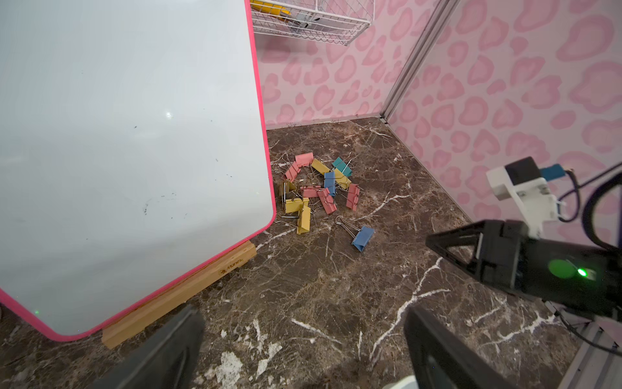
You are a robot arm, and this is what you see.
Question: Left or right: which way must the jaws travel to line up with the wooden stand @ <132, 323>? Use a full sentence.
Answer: The side of the gripper that the wooden stand @ <132, 323> is on is the left.

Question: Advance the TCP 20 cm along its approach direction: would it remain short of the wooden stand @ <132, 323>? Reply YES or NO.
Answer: NO

